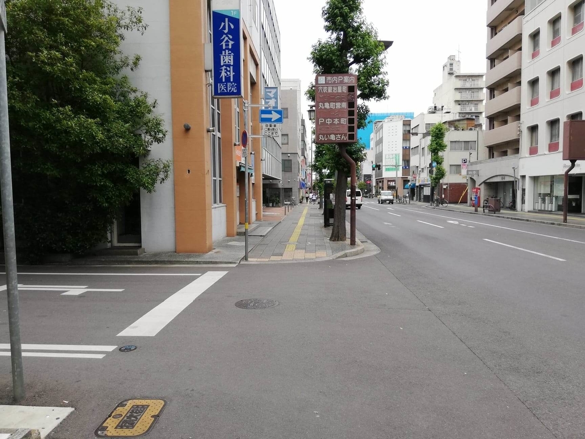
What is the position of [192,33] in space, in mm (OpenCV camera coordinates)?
(-2833, -5259, 12086)

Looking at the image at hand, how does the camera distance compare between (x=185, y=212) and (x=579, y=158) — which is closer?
(x=185, y=212)

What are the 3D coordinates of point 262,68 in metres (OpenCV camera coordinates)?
(-1.92, -9.52, 26.89)

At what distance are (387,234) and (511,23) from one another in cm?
2979

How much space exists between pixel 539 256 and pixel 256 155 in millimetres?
17983

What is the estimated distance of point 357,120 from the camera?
15.4 meters

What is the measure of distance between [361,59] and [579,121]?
46.1 feet

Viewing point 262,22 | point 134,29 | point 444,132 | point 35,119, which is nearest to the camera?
point 35,119

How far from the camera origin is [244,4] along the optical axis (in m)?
20.2

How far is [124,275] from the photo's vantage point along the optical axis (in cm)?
976

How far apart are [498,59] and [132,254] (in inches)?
1659

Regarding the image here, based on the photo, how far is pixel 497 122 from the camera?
138 feet

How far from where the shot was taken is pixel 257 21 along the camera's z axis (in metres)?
25.2

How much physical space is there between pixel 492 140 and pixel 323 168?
81.8 ft

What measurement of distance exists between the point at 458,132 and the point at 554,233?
43651mm

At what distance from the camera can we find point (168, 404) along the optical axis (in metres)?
3.74

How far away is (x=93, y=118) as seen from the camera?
33.0 feet

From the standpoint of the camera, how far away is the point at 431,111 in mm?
76875

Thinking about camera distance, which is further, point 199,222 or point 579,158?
point 579,158

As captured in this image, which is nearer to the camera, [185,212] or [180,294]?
[180,294]

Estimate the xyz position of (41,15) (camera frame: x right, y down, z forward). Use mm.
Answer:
(-5641, -4568, 9594)

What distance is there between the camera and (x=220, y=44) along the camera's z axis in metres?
12.5

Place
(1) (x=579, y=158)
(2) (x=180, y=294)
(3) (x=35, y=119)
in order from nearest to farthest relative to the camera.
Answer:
(2) (x=180, y=294) < (3) (x=35, y=119) < (1) (x=579, y=158)
